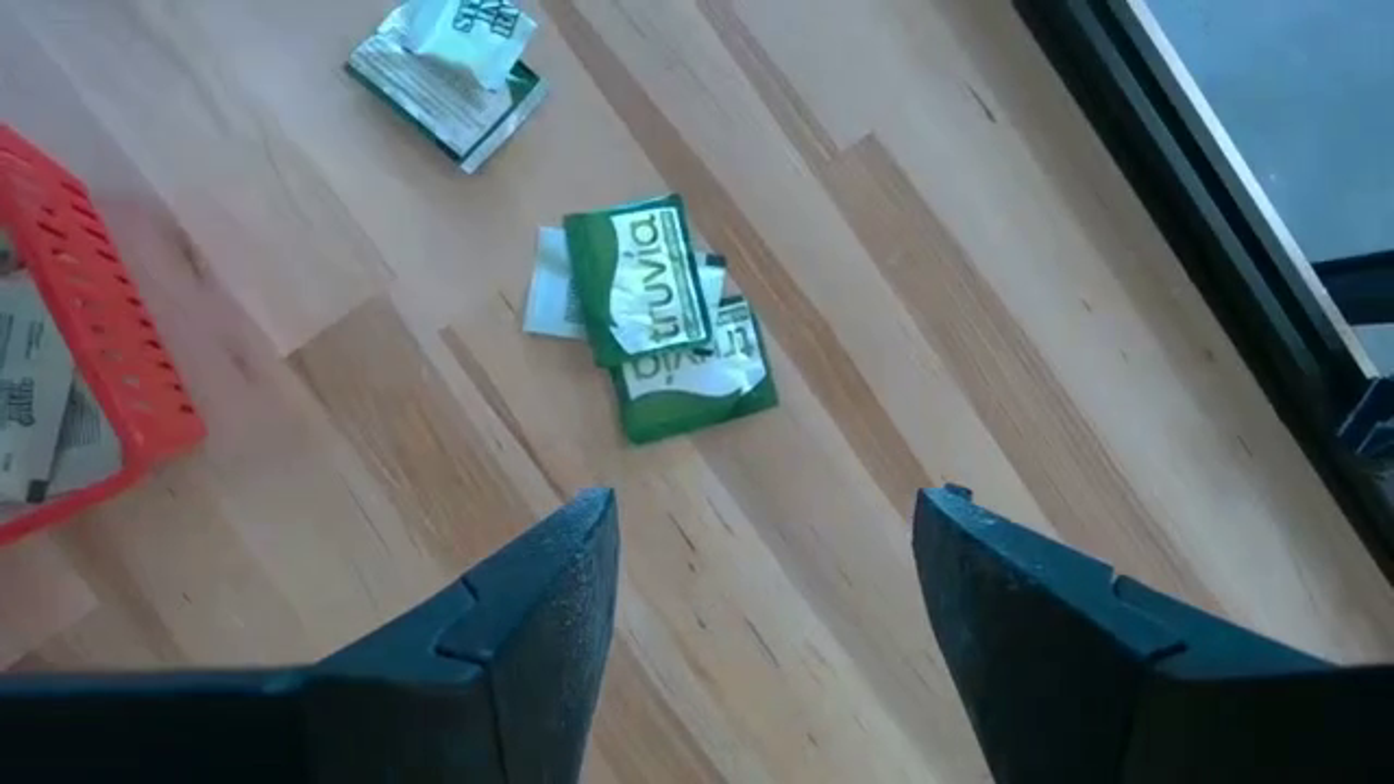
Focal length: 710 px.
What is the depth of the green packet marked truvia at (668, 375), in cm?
23.7
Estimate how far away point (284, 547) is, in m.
0.224
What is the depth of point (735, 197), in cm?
24.0
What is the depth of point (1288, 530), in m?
0.263
